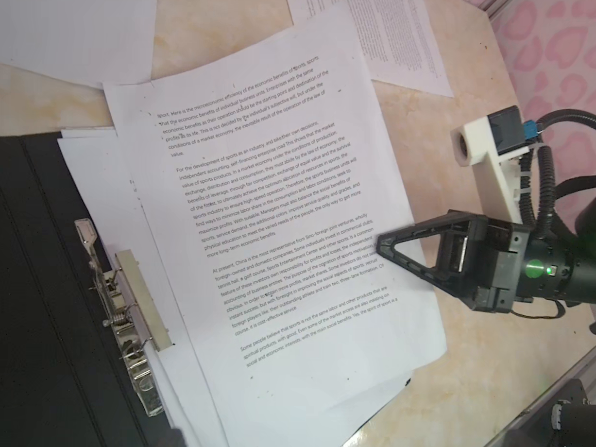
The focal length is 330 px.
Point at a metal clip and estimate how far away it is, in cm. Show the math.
Pixel: (134, 321)
Edges: (102, 323), (153, 301)
Size in pixels = √((153 − 102)² + (323 − 301)²) = 56 px
Actual size ≈ 3.7 cm
Depth = focal length × actual size ÷ size in pixels = 330 × 3.7 ÷ 56 = 21.8 cm
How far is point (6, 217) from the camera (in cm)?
20.9
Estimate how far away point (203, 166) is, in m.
0.277
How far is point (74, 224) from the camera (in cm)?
22.7
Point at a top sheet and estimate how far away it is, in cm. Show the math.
Pixel: (253, 139)
Edges: (227, 57), (346, 398)
Size in pixels = √((346 − 227)² + (398 − 57)²) = 361 px
Actual size ≈ 30.6 cm
Depth = focal length × actual size ÷ size in pixels = 330 × 30.6 ÷ 361 = 28.0 cm
